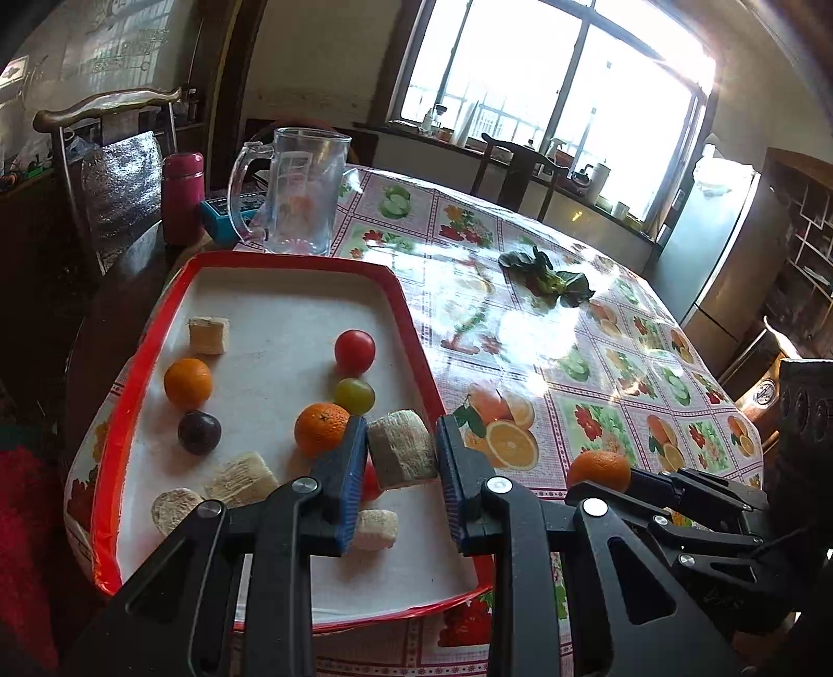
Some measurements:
### teleop here, will the pale cut chunk at (400,445) fit between the pads at 0.01 m open? Return a boolean.
False

### At what distance from the camera does the pale cut chunk at (400,445) appear? [m] Leave out the unit.
0.109

